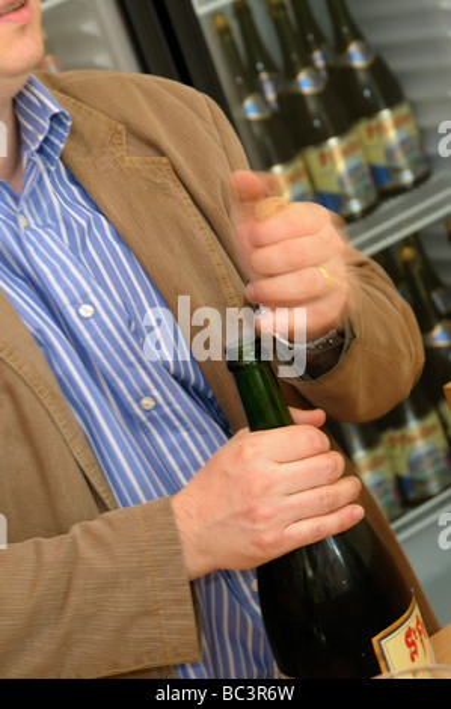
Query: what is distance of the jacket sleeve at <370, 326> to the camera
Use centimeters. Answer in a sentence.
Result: The depth of the jacket sleeve at <370, 326> is 129.9 centimeters.
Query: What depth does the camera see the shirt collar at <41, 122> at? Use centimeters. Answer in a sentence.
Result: Along the camera's viewing axis, the shirt collar at <41, 122> is 147.6 centimeters out.
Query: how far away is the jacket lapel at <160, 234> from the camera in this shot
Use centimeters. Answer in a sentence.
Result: From the viewpoint of this photo, the jacket lapel at <160, 234> is 148.3 centimeters away.
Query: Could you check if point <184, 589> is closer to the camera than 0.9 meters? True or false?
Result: False.
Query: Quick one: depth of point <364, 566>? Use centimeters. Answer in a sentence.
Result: In camera coordinates, point <364, 566> has a depth of 120.4 centimeters.
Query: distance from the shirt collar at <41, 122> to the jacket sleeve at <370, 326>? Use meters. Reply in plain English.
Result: Straight-line distance, the shirt collar at <41, 122> to the jacket sleeve at <370, 326>: 0.416 meters.
